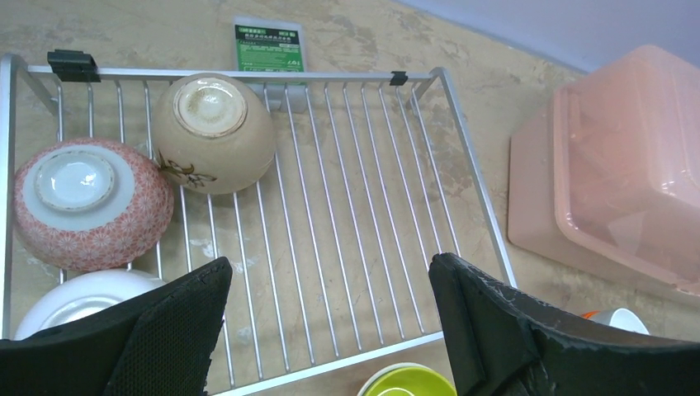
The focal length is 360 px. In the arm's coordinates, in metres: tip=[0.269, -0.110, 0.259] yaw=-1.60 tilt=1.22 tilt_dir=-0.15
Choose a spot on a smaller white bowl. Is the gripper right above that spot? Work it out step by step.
Smaller white bowl: at (96, 290)
Spot straight below the gripper: (269, 306)
Offset right in the image: about -0.130 m
Offset up in the image: about 0.000 m
Image right, in the arm's axes = (cos(yaw), sin(yaw)) = (cos(-1.60), sin(-1.60)) = (-0.029, -1.000)
Image up, in the arm's axes = (-sin(yaw), cos(yaw)) = (1.000, -0.029)
Move = offset right * image right + offset up * image up = -0.130 * (-0.029, -1.000) + 0.000 * (1.000, -0.029) = (0.004, 0.130) m
New position = tip + move = (0.269, -0.110) + (0.004, 0.130) = (0.273, 0.020) m
Distance to move = sqrt(0.004^2 + 0.130^2) = 0.130 m
Lined up (within 0.02 m)? 0.130 >= 0.02, so no
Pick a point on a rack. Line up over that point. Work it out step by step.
Rack: at (328, 234)
Spot straight below the gripper: (269, 306)
Offset right in the image: about 0.060 m
Offset up in the image: about 0.083 m
Image right, in the arm's axes = (cos(yaw), sin(yaw)) = (cos(-1.60), sin(-1.60)) = (-0.029, -1.000)
Image up, in the arm's axes = (-sin(yaw), cos(yaw)) = (1.000, -0.029)
Move = offset right * image right + offset up * image up = 0.060 * (-0.029, -1.000) + 0.083 * (1.000, -0.029) = (0.081, -0.062) m
New position = tip + move = (0.269, -0.110) + (0.081, -0.062) = (0.350, -0.172) m
Distance to move = sqrt(0.081^2 + (-0.062)^2) = 0.102 m
Lined up to begin with (within 0.02 m)? 0.102 >= 0.02, so no
